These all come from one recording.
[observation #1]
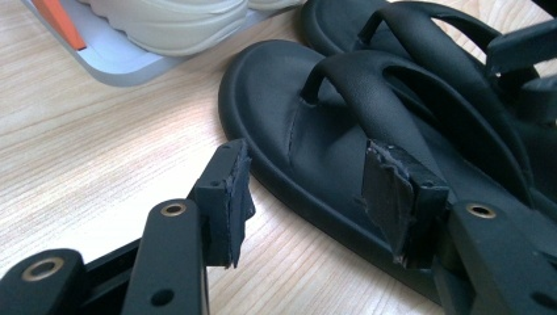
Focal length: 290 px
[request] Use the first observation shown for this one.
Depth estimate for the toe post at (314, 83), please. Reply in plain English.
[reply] Roughly 18.3 cm from the viewpoint.
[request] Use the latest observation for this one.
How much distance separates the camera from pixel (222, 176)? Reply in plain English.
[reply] Close to 7.8 cm.
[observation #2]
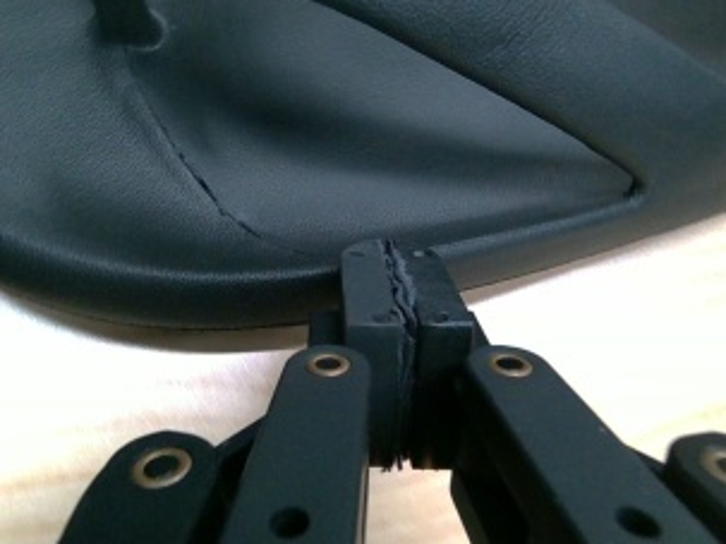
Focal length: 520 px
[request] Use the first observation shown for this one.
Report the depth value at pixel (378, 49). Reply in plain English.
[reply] The camera is 22.7 cm from pixel (378, 49).
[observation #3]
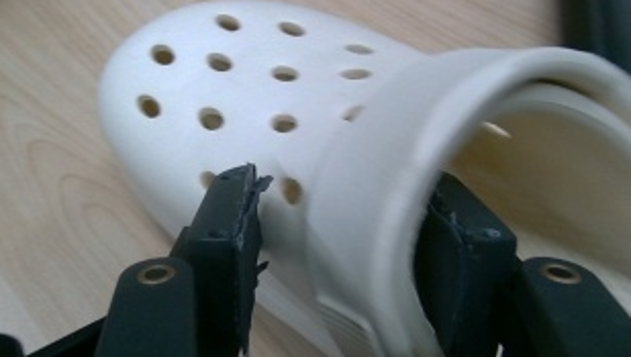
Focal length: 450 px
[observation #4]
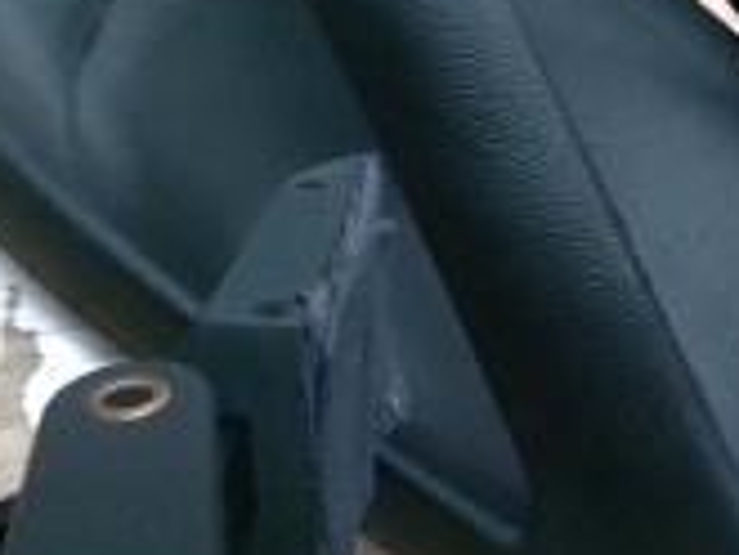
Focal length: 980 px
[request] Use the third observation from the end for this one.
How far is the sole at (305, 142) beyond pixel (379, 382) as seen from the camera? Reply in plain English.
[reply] It's 4.2 cm farther away.
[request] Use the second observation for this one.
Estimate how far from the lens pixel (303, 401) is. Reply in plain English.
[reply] 6.5 cm or so.
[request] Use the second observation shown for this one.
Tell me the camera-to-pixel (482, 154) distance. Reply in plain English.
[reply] Its depth is about 13.6 cm.
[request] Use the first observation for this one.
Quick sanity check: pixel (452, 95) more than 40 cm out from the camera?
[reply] No.
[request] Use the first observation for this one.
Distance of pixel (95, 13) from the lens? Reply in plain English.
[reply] About 19.0 cm from the camera.
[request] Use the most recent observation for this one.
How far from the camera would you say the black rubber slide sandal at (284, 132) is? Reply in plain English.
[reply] Roughly 16.4 cm from the viewpoint.
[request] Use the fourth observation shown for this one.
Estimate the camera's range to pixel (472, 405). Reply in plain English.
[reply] Approximately 13.9 cm.
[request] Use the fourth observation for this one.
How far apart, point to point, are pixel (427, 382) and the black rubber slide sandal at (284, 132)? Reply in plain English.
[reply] I'd say 5.1 cm.
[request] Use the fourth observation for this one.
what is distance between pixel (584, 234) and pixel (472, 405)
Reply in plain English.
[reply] 5.4 cm or so.
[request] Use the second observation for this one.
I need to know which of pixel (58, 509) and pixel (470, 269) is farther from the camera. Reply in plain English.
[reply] pixel (470, 269)
